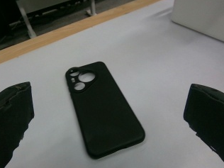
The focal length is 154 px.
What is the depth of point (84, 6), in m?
2.080
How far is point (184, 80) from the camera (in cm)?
25.3
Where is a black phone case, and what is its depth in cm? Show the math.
Location: (103, 107)
Edges: (77, 115), (125, 99)
Size in pixels = √((125 − 77)² + (115 − 99)²) = 51 px
True size ≈ 7.4 cm
Depth = focal length × true size / size in pixels = 154 × 7.4 / 51 = 22.3 cm
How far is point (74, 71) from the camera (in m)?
0.282
